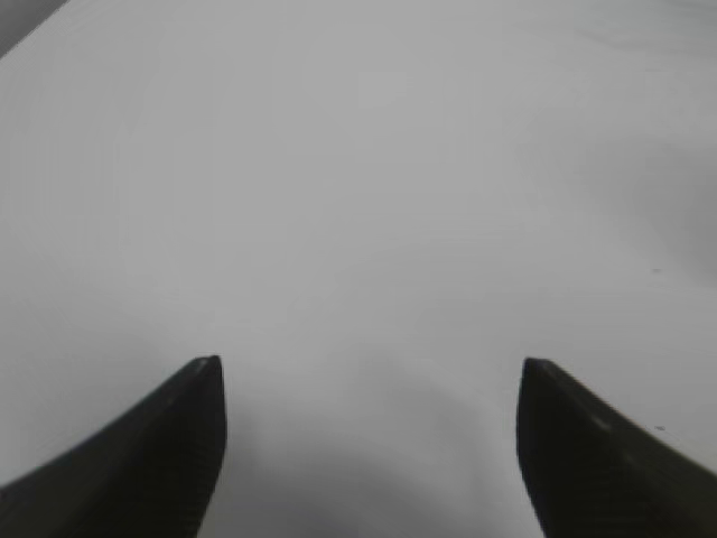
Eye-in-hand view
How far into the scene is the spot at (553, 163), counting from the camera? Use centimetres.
around 20.1 centimetres
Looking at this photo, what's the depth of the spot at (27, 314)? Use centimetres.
around 18.7 centimetres
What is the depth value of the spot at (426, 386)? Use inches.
around 6.6 inches
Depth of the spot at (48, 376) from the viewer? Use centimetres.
around 17.7 centimetres
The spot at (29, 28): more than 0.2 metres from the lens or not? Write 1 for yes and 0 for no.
1
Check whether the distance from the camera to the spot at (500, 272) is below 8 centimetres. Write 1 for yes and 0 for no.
0
